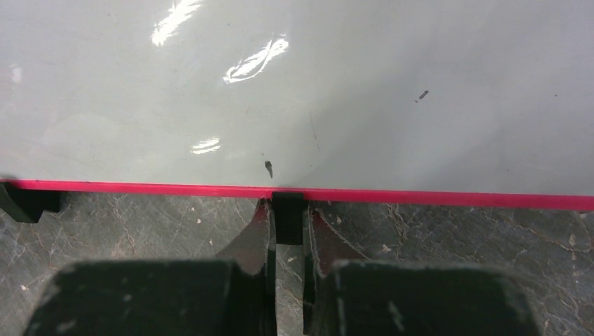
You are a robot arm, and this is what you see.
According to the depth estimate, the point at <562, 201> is 0.118 meters from the camera.
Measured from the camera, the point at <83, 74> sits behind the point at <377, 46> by 0.022 meters.
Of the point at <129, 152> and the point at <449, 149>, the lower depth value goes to the point at <449, 149>.
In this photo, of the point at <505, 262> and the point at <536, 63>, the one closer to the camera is the point at <536, 63>.
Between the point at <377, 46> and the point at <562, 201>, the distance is 0.095 meters.
